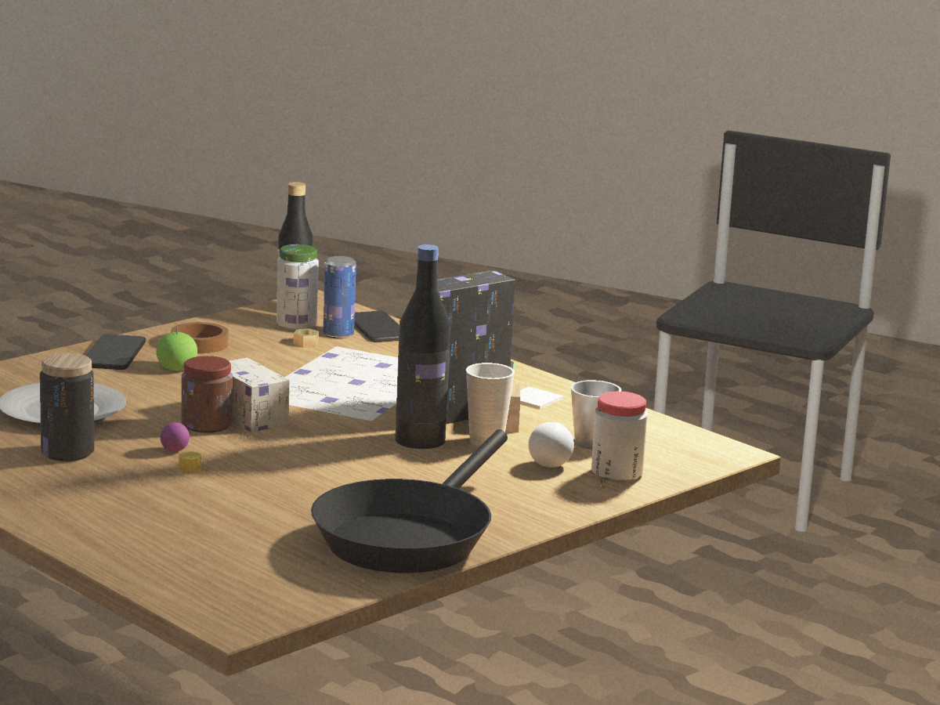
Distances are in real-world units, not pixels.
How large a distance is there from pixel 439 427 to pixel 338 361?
1.358ft

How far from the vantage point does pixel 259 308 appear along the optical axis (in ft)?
12.74

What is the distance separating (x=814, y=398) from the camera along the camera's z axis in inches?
201.74

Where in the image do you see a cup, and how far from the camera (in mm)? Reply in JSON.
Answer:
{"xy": [488, 399], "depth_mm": 3240}

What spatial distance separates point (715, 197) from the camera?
6.87 meters

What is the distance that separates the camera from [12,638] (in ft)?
14.76

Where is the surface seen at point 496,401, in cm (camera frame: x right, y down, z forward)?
(3.9, 7.3, 324.2)

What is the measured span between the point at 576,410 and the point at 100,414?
0.72 meters

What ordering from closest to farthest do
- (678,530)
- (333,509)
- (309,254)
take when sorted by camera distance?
1. (333,509)
2. (309,254)
3. (678,530)

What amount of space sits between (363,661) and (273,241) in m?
3.17

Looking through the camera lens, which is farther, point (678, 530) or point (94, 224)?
point (94, 224)

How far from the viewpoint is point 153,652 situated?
14.649ft

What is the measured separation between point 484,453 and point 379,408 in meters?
0.37

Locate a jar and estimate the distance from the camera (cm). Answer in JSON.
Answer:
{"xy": [619, 436], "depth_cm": 313.8}

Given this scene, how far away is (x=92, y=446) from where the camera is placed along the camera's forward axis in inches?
124.44

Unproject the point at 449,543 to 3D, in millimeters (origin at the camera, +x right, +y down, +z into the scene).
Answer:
(-28, 254, 2917)

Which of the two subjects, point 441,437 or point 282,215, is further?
point 282,215

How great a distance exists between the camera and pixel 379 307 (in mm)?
6786

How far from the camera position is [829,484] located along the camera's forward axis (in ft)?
18.15
